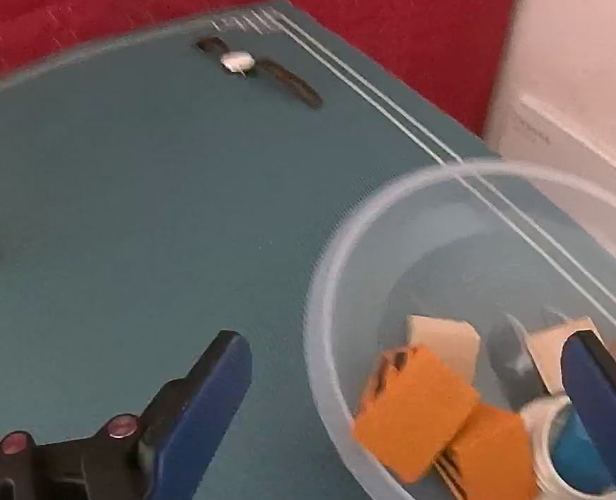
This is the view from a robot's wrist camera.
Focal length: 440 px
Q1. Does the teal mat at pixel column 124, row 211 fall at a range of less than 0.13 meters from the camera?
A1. no

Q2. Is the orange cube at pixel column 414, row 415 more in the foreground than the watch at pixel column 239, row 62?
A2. yes

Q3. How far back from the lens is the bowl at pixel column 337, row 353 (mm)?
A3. 162 millimeters

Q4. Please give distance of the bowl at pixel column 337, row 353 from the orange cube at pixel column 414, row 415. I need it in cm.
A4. 4.0 centimeters

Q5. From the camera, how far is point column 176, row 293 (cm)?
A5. 21.7 centimeters

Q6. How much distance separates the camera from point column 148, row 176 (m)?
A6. 0.278 meters

